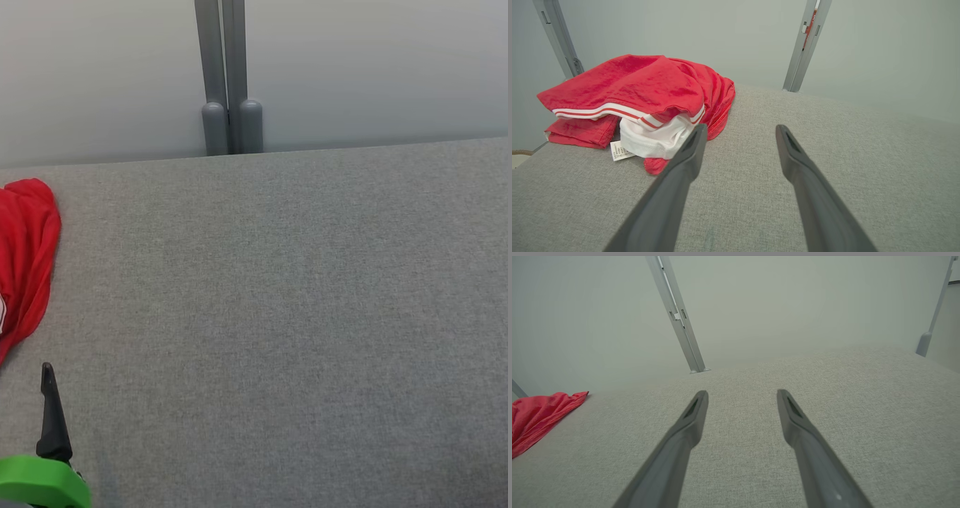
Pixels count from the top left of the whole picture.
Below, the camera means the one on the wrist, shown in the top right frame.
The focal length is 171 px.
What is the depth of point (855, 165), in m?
0.243
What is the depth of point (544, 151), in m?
0.227
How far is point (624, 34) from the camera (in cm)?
71.2
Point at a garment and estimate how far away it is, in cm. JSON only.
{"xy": [644, 90], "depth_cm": 22.6}
